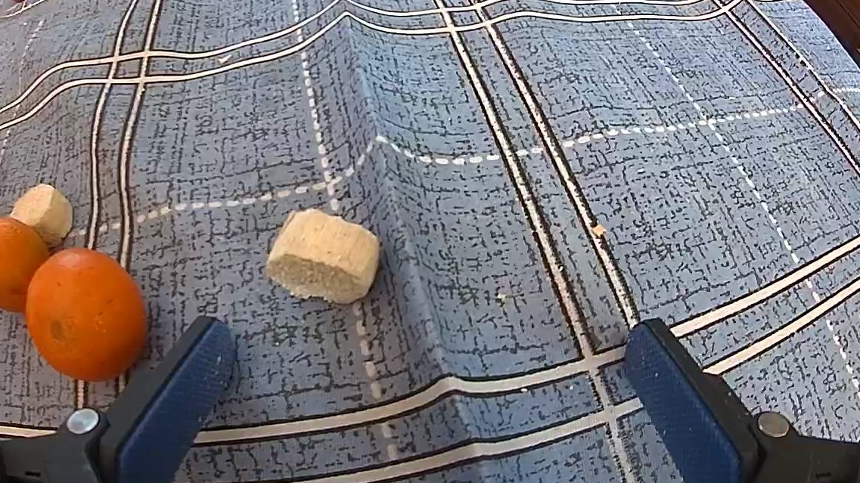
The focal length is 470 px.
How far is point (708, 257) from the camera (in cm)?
12.5
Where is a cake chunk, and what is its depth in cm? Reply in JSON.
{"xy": [324, 254], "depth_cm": 10.1}
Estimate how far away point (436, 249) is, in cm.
12.0
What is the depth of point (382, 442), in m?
0.097
